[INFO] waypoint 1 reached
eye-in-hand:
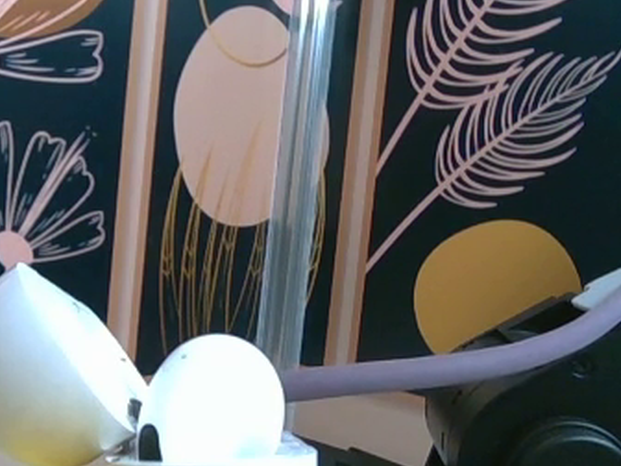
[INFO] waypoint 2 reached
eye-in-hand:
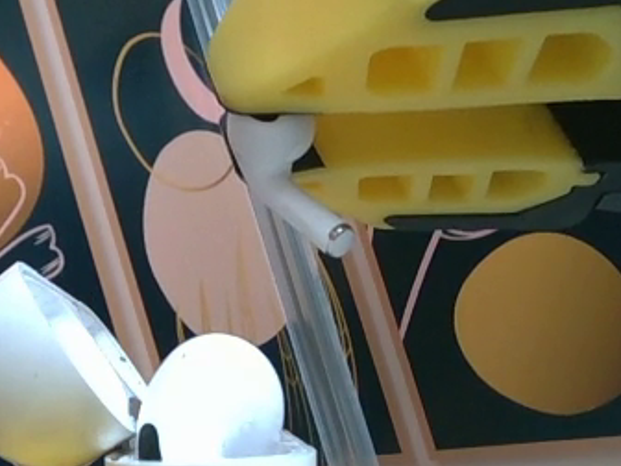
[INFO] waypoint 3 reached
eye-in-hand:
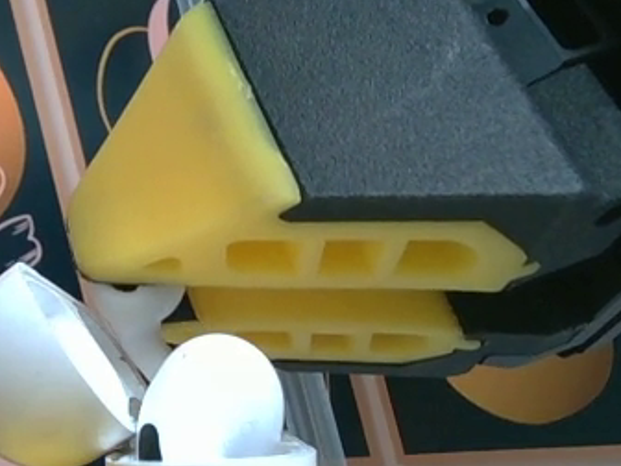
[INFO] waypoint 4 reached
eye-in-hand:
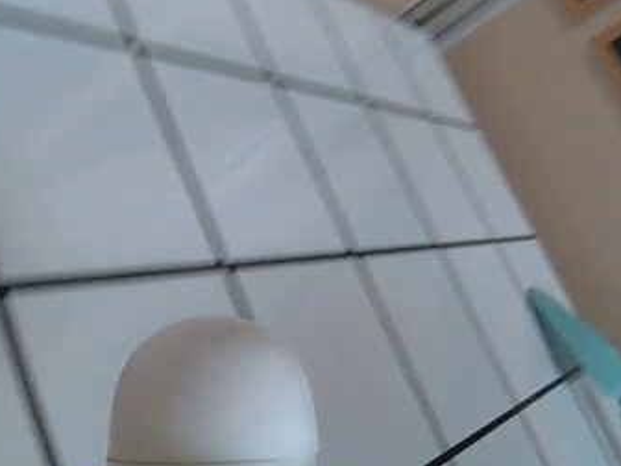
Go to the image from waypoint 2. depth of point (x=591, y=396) 73.3 cm
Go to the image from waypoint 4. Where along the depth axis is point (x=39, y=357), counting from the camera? 18.8 cm
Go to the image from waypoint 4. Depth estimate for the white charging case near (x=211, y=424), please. 6.6 cm
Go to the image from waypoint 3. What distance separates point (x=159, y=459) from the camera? 6.7 cm
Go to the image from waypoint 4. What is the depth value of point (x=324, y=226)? 34.6 cm
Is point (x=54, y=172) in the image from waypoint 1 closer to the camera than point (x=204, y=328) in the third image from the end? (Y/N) Y
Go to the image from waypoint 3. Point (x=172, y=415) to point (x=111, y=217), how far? 4.2 cm
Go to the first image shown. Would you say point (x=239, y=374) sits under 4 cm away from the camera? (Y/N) N
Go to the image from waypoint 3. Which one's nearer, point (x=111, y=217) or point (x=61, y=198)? Point (x=111, y=217)
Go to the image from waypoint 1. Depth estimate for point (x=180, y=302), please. 78.6 cm
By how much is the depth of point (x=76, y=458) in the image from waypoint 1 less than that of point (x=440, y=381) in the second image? 73.9 cm
